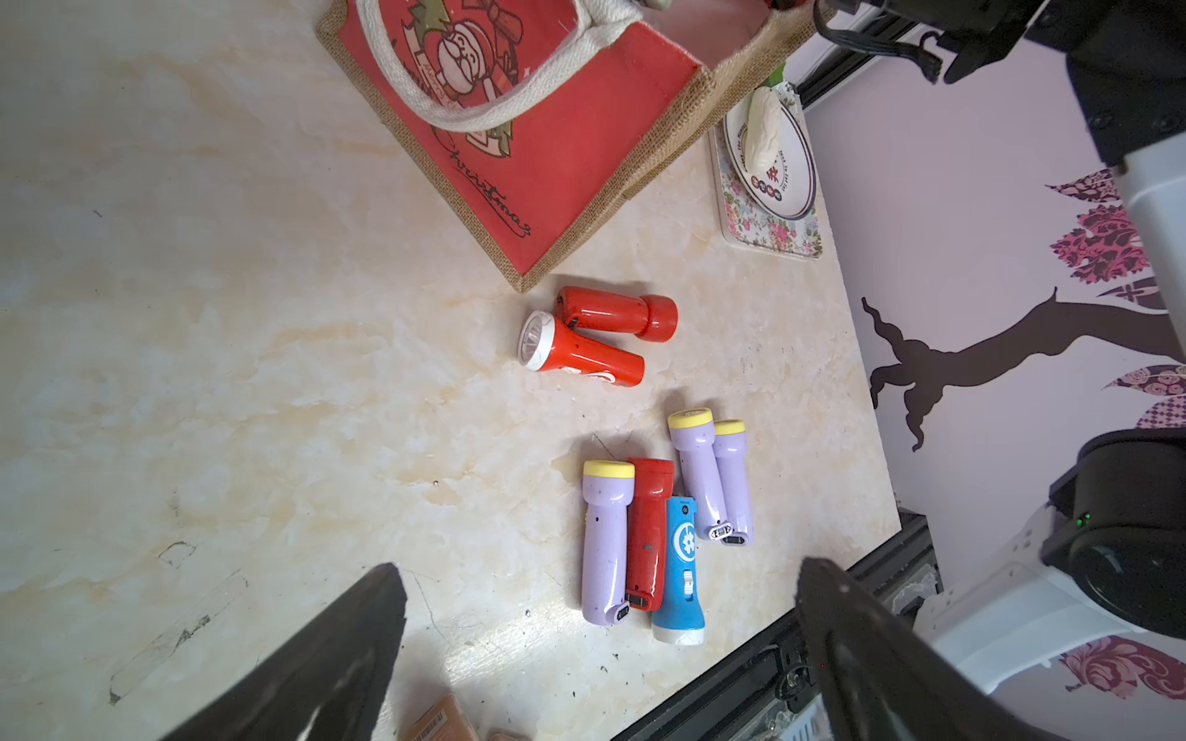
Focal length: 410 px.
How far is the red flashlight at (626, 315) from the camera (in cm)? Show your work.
Physical size ≈ 12.4 cm
Edge pixels: (555, 308), (677, 320)
Size in pixels = √((677 - 555)² + (320 - 308)²) = 123 px
Depth = focal length × physical size / size in pixels = 410 × 12.4 / 123 = 41.3 cm
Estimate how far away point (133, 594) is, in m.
0.227
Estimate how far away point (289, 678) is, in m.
0.064
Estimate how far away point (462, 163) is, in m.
0.336
